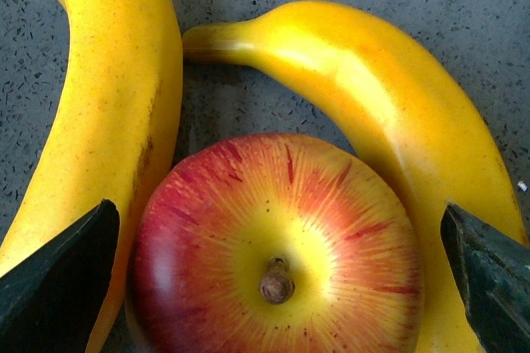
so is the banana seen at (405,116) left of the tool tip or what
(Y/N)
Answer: N.
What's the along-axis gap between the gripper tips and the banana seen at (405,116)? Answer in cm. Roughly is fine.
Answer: Roughly 3 cm.
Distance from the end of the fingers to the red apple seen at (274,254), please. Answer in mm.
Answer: Roughly 16 mm.
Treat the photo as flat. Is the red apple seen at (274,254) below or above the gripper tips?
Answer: Below.
